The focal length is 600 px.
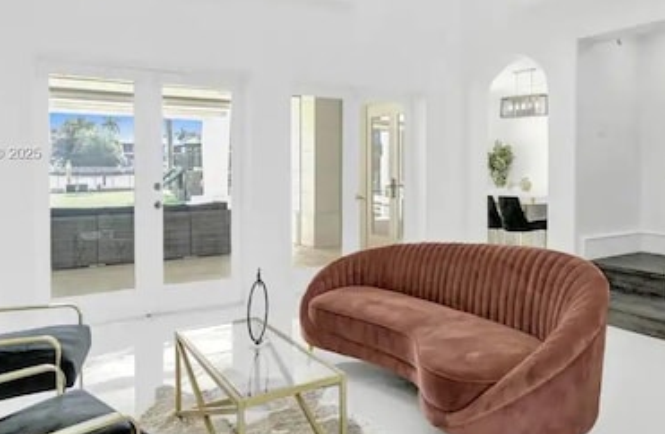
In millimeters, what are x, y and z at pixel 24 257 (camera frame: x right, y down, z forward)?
(-2361, 288, 4944)

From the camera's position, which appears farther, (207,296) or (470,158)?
(470,158)

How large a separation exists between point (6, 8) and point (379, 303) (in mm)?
3548

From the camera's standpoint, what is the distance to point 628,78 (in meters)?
6.34

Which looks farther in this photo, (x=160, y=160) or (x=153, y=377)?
(x=160, y=160)

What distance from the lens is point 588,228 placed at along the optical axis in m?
6.07

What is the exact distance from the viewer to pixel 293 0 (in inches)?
230

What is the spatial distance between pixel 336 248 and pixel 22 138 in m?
3.22

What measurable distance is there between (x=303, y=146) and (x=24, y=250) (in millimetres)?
2771

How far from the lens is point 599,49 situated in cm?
602

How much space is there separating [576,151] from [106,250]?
4556 mm

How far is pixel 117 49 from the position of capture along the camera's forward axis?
5.06 m

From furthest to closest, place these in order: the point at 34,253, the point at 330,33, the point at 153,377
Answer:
the point at 330,33
the point at 34,253
the point at 153,377

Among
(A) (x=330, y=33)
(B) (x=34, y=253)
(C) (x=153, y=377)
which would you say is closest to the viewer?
(C) (x=153, y=377)

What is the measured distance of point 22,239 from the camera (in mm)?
4926

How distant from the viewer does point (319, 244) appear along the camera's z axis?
6.76m

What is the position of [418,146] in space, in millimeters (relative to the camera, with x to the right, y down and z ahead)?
(1039, -851, 7005)

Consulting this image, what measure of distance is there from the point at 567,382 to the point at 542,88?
761cm

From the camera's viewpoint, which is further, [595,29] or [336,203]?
[336,203]

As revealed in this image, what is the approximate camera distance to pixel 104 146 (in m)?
5.38

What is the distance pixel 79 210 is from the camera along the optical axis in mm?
5392

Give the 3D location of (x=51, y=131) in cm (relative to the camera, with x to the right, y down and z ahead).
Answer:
(-228, -72, 510)

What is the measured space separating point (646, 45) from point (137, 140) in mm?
5543
